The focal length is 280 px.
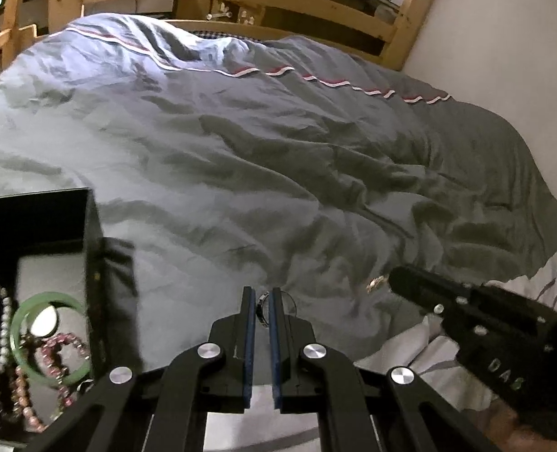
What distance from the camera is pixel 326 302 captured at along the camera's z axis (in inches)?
9.69

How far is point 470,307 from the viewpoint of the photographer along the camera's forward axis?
0.384 ft

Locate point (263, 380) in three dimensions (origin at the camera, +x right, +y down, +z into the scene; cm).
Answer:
(-1.0, 11.4, 18.4)

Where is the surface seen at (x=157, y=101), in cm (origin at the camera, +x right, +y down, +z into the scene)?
(-17.1, -18.0, 34.6)

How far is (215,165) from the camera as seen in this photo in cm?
28.7

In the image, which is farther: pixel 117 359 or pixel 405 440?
pixel 117 359

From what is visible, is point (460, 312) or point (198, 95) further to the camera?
point (198, 95)

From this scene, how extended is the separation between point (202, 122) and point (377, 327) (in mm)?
297

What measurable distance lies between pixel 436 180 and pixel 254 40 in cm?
59.0

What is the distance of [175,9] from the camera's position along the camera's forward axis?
115.2 centimetres

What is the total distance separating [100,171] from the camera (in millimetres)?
236

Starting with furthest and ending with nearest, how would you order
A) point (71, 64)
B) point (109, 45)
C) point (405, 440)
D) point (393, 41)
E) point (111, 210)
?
point (393, 41)
point (109, 45)
point (71, 64)
point (111, 210)
point (405, 440)

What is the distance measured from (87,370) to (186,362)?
14.2 centimetres

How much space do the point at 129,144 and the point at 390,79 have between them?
63.5 cm

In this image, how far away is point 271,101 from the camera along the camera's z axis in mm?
402

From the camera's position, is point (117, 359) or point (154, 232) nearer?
point (117, 359)

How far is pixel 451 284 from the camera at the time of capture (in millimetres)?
145

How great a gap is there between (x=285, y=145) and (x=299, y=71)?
0.886 ft

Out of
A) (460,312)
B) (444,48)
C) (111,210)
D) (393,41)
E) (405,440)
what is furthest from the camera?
(393,41)

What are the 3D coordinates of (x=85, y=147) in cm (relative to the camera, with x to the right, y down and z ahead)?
(-20.7, -8.7, 24.2)

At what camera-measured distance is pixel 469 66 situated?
650mm

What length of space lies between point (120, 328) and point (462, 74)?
3.523ft

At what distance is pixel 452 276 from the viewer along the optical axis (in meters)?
0.29
